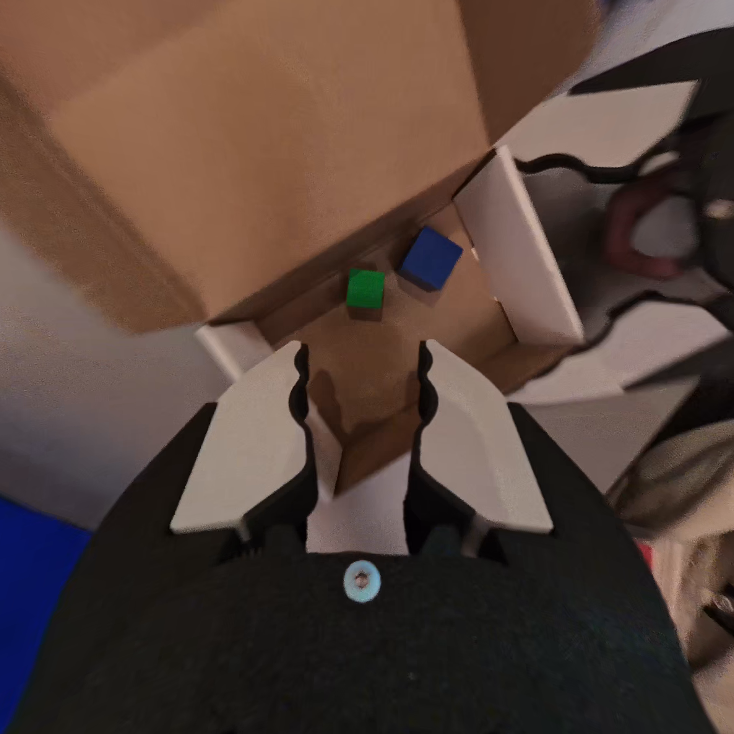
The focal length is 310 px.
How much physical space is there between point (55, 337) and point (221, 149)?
0.162 meters

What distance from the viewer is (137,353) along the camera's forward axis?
0.188m

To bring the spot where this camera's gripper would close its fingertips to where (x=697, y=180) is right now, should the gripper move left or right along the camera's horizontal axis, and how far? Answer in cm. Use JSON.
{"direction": "right", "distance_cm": 12.0}

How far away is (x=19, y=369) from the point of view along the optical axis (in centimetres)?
18.4

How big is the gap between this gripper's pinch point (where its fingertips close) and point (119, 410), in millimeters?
166

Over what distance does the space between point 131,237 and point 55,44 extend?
5.3cm

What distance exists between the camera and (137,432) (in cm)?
19.6

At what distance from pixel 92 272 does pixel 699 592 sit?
432 mm

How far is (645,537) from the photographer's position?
0.265 m

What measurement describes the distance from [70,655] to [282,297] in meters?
0.149

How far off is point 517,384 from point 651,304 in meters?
0.062

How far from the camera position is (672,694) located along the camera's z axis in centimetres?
4.1

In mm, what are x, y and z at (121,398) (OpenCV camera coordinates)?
(-153, 19, 191)

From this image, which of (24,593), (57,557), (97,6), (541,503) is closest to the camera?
(541,503)

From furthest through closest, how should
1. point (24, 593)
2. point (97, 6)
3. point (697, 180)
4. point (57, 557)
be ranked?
1. point (57, 557)
2. point (24, 593)
3. point (697, 180)
4. point (97, 6)

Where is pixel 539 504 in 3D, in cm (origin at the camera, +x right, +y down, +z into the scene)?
(3.6, 2.9, 6.4)

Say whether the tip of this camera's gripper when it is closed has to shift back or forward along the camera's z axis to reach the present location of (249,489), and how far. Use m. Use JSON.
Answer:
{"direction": "back", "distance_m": 0.076}

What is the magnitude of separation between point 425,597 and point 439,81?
163mm

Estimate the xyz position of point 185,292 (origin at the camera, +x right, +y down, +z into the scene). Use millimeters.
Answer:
(-75, -31, 127)

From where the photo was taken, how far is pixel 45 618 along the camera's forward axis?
146 mm

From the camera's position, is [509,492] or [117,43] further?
[117,43]

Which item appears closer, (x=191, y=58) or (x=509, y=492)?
(x=509, y=492)

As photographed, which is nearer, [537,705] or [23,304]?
[537,705]

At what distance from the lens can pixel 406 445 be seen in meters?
0.162

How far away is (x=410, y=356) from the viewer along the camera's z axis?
20.3 cm

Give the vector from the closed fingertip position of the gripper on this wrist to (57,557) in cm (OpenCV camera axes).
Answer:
(-17.4, 11.7, 3.1)

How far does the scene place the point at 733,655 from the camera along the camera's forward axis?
0.238m
